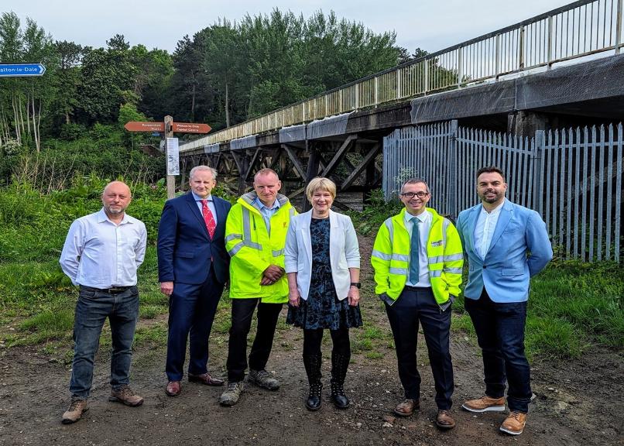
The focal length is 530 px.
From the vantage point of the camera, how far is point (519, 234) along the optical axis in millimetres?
3391

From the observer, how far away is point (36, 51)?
50.9 metres

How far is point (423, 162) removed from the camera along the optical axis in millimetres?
10016

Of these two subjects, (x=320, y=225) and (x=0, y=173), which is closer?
(x=320, y=225)

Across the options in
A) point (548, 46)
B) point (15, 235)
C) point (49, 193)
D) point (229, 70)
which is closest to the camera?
point (548, 46)

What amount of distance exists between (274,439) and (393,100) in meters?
9.10

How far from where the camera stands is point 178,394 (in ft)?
12.7

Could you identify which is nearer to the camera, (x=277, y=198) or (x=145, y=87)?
(x=277, y=198)

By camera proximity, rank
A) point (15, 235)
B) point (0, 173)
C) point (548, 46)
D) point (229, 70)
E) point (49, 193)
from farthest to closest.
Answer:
point (229, 70) > point (0, 173) > point (49, 193) > point (15, 235) > point (548, 46)

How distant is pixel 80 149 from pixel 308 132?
42308 mm

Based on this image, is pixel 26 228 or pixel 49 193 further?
pixel 49 193

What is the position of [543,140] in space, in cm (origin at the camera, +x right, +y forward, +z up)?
(301, 695, 108)

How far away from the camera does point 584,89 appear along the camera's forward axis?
6441 millimetres

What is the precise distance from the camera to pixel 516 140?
24.1ft

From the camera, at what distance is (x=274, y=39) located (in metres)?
49.5

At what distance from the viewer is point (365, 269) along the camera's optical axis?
25.7ft

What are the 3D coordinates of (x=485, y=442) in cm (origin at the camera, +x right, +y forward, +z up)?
(104, 320, -132)

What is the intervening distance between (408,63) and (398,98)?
78 centimetres

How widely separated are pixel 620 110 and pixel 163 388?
6786 mm

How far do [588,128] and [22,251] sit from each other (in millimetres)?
9142

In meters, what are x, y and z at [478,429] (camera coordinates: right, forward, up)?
(1.05, 3.36, -1.30)

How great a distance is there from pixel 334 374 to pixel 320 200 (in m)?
1.21

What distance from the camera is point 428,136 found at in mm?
9750
